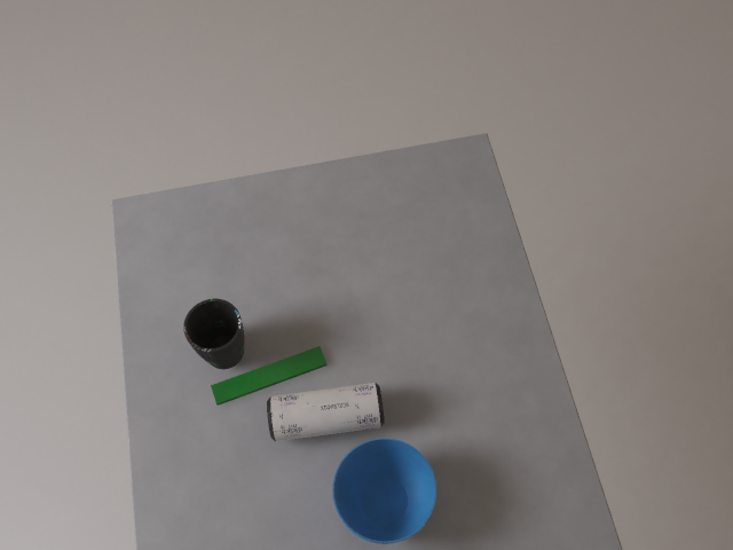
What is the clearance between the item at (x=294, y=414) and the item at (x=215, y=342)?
6.6 cm
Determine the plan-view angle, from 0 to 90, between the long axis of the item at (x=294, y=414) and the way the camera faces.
85 degrees
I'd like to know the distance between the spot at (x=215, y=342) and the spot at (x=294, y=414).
16.4 cm
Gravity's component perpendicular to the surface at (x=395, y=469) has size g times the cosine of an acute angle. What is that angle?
49 degrees
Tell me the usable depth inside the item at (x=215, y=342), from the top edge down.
8.3 cm
